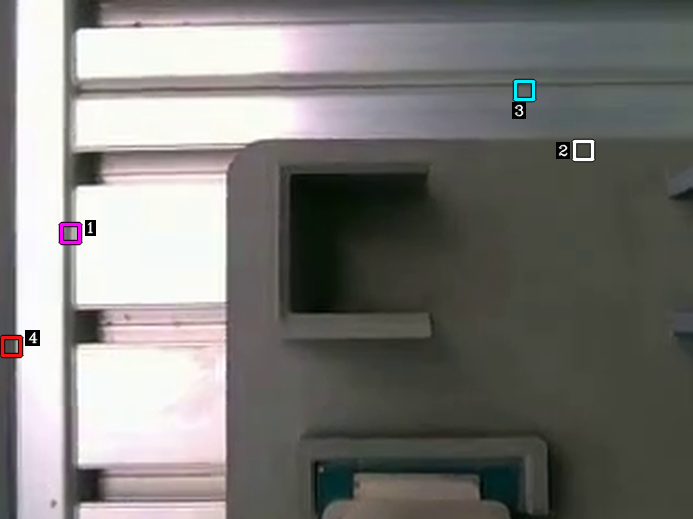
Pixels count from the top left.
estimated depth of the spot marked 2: 210 mm
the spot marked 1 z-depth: 222 mm
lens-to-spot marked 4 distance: 221 mm
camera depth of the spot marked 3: 218 mm
